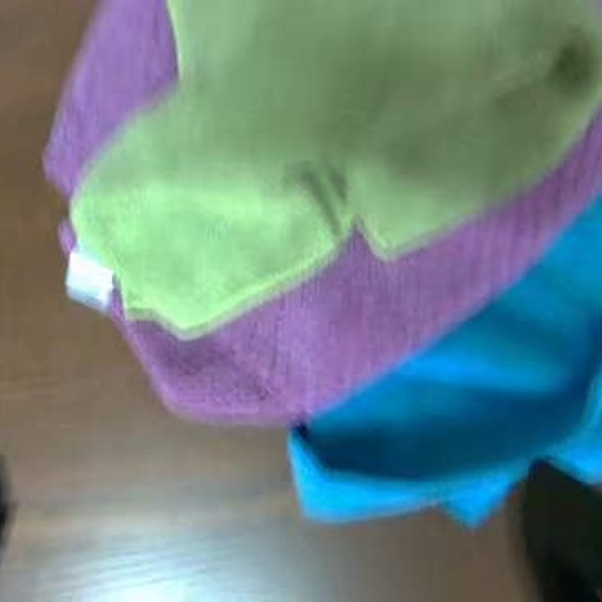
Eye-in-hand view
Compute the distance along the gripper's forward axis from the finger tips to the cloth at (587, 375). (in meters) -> 0.111
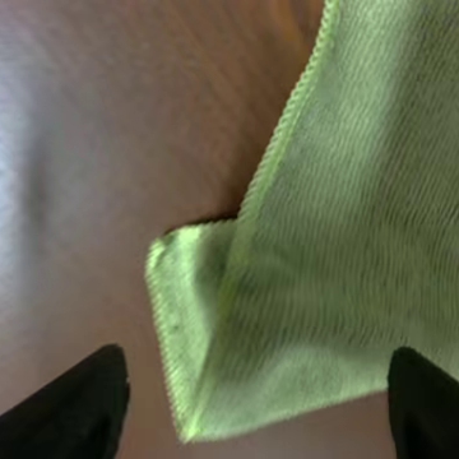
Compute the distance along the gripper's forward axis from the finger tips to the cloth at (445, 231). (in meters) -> 0.061
